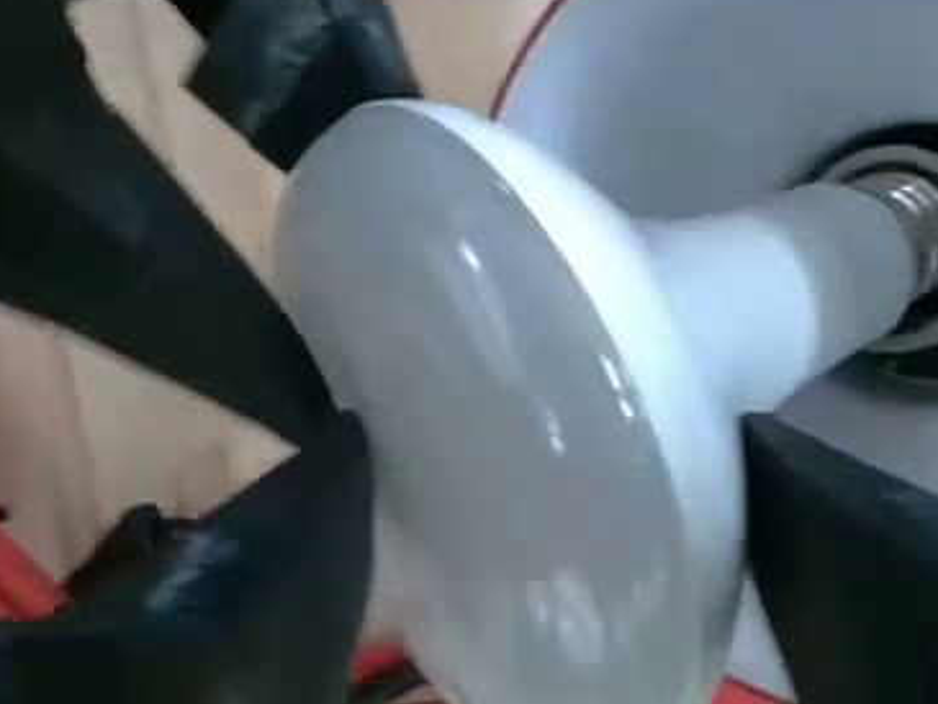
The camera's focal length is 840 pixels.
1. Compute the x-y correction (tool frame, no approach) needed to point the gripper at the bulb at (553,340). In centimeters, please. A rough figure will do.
left 0 cm, then up 2 cm
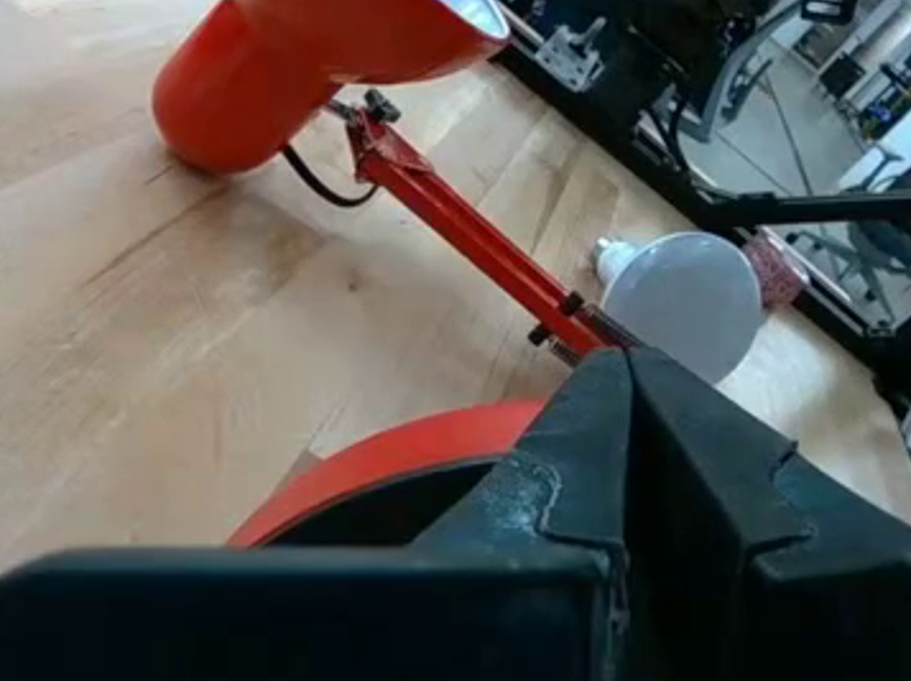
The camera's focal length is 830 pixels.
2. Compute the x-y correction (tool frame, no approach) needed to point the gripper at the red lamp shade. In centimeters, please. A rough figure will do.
left 7 cm, then up 4 cm
